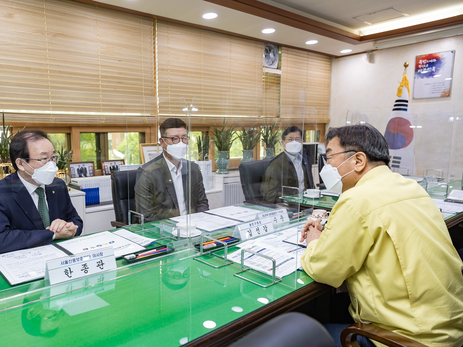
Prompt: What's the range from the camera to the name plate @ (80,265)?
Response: ~101.0 cm

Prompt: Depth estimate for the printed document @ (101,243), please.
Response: ~129.2 cm

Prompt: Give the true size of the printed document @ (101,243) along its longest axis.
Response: ~29.8 cm

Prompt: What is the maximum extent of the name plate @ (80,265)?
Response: ~19.7 cm

